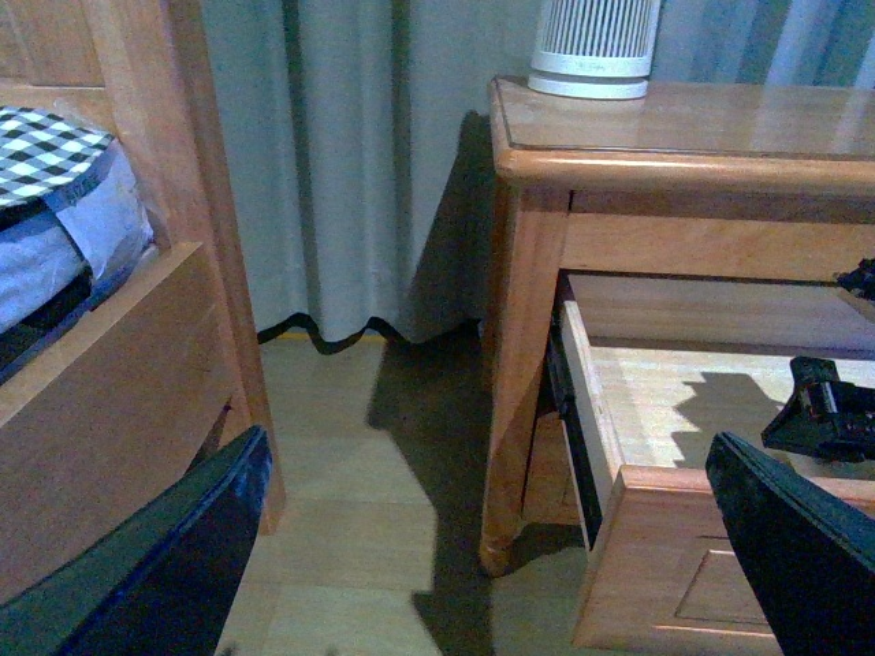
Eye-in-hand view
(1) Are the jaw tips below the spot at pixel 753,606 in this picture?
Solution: No.
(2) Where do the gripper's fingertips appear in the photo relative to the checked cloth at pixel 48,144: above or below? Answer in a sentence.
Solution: The gripper's fingertips appear below the checked cloth at pixel 48,144 in the photo.
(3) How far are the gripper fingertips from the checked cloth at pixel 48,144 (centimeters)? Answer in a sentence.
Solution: The distance separating the checked cloth at pixel 48,144 from the fingertips is 42.2 centimeters.
